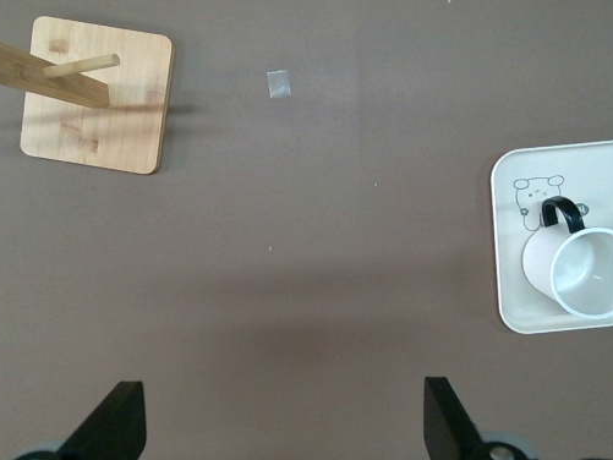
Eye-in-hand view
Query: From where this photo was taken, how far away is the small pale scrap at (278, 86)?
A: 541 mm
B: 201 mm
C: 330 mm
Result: A
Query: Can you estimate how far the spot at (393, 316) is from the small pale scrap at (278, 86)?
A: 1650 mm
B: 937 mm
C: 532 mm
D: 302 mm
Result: D
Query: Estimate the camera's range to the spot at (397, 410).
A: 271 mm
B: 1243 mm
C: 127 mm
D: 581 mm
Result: D
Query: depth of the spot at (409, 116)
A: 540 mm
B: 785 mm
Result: A
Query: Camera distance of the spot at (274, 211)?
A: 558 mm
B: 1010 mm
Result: A
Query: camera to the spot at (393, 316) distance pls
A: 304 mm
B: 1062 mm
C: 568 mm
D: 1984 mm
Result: C
